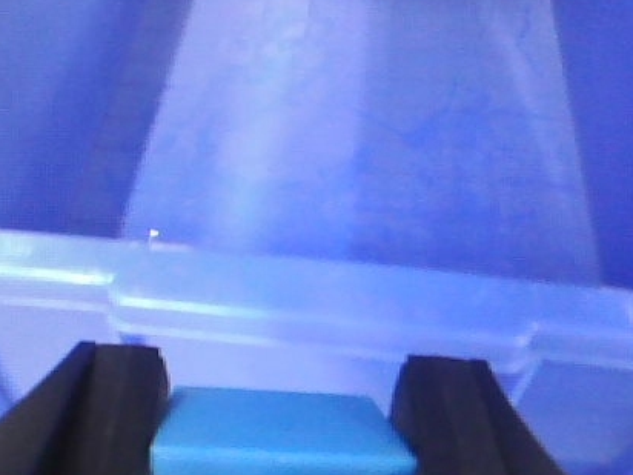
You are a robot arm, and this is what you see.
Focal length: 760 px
In this image, the depth of the facing bin at (248,291) is roughly 8.7 inches.
The estimated depth of pixel (182,471) from the camera is 3.7 inches.
Seen from the camera, pixel (403,117) lies at a depth of 20.3 inches.
From pixel (189,345) to the facing bin at (248,291) it is 2.1 inches.
Relative to the camera, pixel (171,132) sits at a depth of 19.5 inches.
Pixel (189,345) is at a depth of 10.4 inches.
In this image, the depth of pixel (269,3) is roughly 23.3 inches.
